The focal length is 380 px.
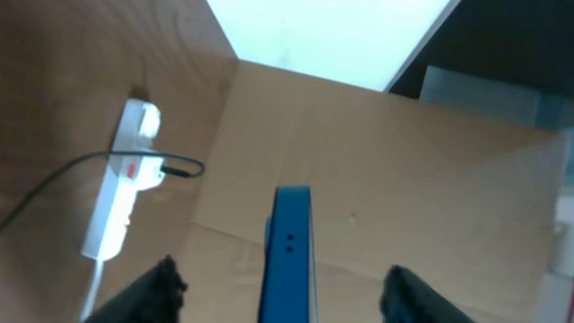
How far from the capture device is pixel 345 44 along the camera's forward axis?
2.179 feet

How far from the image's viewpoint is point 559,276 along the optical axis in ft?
8.384

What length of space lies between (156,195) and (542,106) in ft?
2.738

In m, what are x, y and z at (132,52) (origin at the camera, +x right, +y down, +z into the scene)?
(-0.190, -0.134, 0.461)

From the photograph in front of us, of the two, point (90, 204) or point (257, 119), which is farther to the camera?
point (257, 119)

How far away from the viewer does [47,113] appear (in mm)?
349

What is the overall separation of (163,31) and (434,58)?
2.016 ft

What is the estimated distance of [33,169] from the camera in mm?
352

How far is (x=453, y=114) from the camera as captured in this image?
2.768ft

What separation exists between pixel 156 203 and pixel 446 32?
2.268 ft

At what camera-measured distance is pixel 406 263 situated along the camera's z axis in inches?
32.51

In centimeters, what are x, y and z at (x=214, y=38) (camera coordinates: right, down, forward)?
(-14.1, -23.9, 73.0)

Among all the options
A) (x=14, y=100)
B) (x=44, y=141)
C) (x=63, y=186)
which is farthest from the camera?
(x=63, y=186)

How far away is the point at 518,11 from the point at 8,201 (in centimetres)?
94.1

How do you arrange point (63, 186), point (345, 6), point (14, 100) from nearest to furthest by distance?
point (14, 100)
point (63, 186)
point (345, 6)

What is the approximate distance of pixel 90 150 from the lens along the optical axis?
0.436 metres

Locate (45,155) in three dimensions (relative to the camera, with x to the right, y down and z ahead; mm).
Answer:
(-233, -6, 363)

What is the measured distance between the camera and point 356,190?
2.787 feet

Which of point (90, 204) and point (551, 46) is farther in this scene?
point (551, 46)

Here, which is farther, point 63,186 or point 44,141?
point 63,186

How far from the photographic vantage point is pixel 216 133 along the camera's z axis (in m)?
0.895

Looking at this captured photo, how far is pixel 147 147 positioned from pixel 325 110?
471 millimetres

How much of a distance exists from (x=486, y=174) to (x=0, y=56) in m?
0.850
